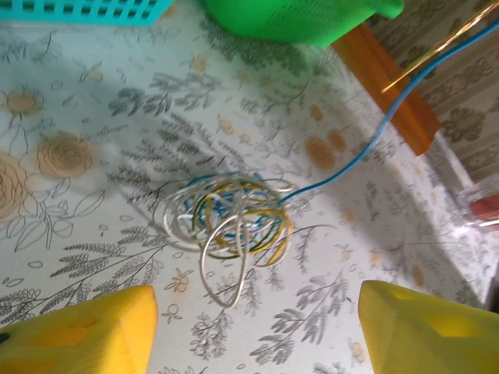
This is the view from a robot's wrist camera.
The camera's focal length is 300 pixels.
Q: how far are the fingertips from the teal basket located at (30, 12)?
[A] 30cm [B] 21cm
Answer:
[B] 21cm
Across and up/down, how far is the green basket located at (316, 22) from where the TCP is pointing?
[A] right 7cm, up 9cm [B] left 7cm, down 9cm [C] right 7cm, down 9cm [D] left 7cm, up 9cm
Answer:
[A] right 7cm, up 9cm
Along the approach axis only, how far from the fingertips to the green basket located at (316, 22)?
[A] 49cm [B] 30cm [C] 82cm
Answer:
[B] 30cm
